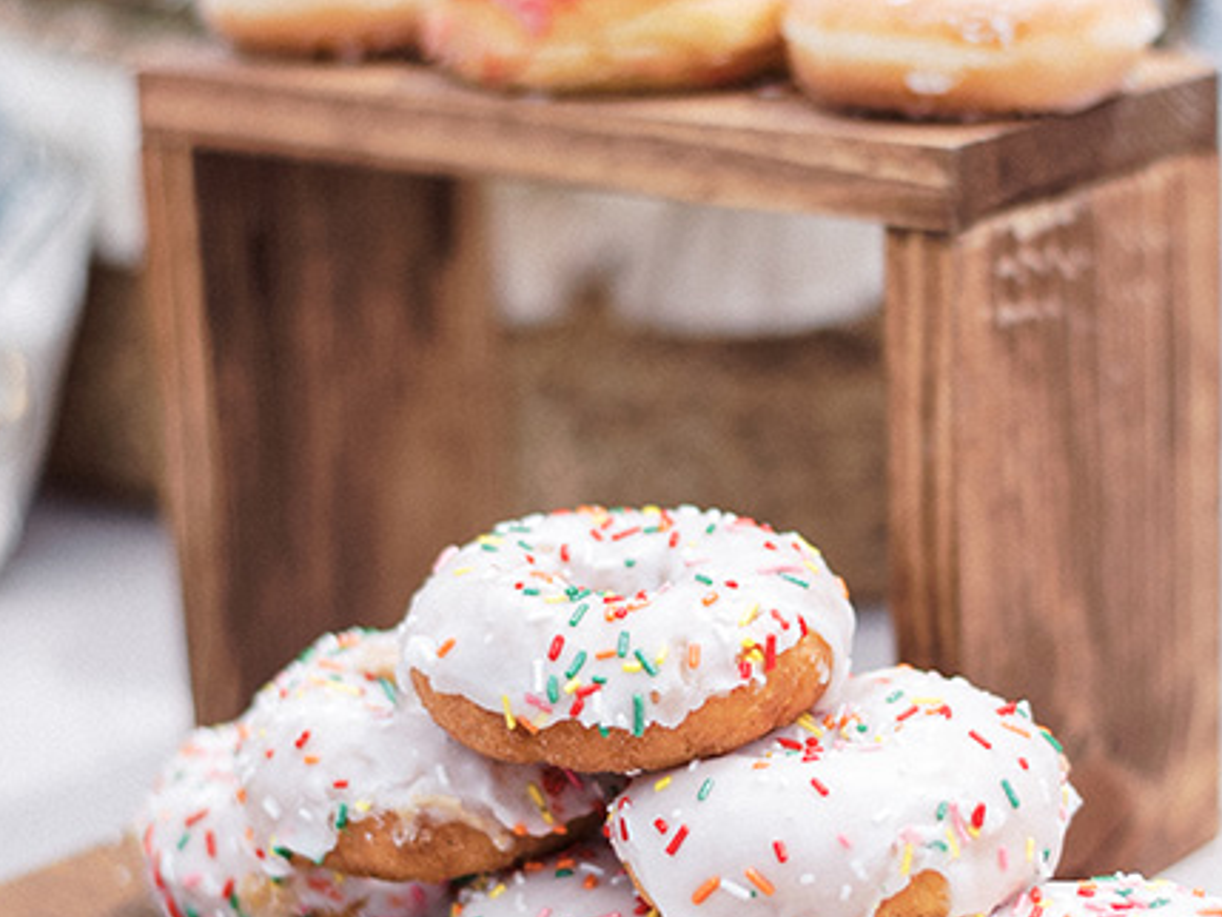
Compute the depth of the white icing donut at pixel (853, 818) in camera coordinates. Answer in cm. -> 75.1 cm.
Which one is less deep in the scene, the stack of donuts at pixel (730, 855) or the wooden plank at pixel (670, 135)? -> The stack of donuts.
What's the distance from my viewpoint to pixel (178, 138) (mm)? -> 989 mm.
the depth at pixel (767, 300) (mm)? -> 1136 mm.
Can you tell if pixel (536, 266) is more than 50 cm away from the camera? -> Yes.
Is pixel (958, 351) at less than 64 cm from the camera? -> No.
